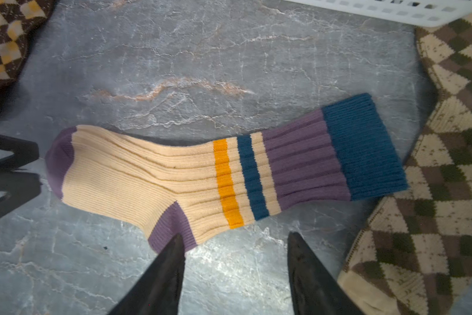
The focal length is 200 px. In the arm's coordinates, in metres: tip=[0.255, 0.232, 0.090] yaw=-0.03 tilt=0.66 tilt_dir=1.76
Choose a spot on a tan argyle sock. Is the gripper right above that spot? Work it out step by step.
Tan argyle sock: at (439, 226)
Where the gripper would land: (249, 214)
Error right in the picture ~ 0.138 m
Error up in the picture ~ -0.003 m
Picture right, in the arm's axes = (cos(yaw), sin(yaw)) = (cos(-0.03), sin(-0.03)) = (1.000, -0.030)
Picture up, in the arm's axes = (-sin(yaw), cos(yaw)) = (0.030, 1.000)
Move = error right * picture right + error up * picture up = 0.138 * (1.000, -0.030) + (-0.003) * (0.030, 1.000) = (0.138, -0.007) m
Goal = tip + move = (0.255, 0.232) + (0.138, -0.007) = (0.393, 0.225) m
Length of the move = sqrt(0.138**2 + (-0.007)**2) = 0.138 m
Lined up (within 0.02 m)? 0.138 >= 0.02, so no
